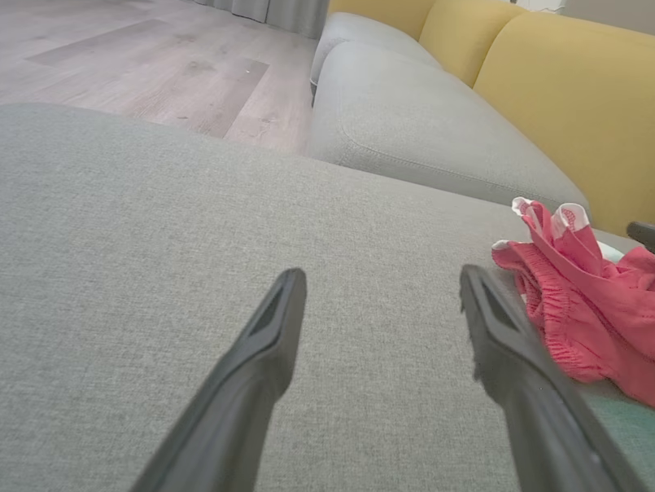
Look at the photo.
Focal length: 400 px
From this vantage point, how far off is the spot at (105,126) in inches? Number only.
16.3
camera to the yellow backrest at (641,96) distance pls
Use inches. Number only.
28.9
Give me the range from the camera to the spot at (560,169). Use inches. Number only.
33.7
